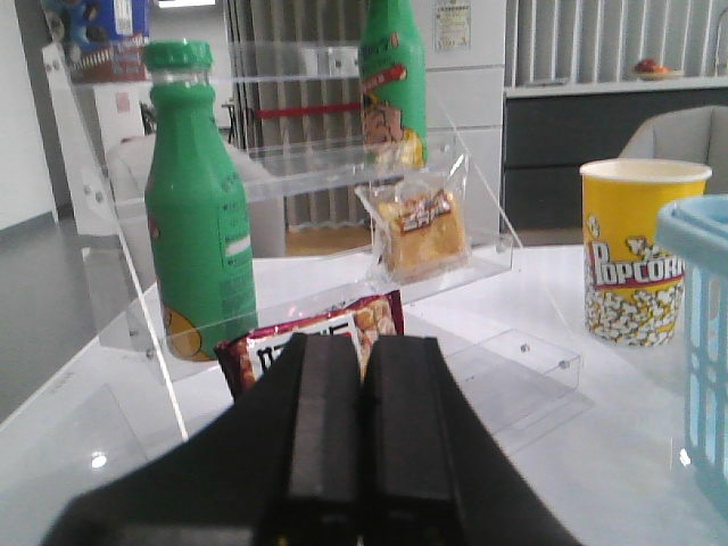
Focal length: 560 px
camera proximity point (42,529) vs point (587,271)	point (42,529)
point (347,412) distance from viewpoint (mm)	89
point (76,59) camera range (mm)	439
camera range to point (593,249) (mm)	585
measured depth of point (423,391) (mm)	93
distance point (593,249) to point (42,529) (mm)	535
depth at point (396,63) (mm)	520
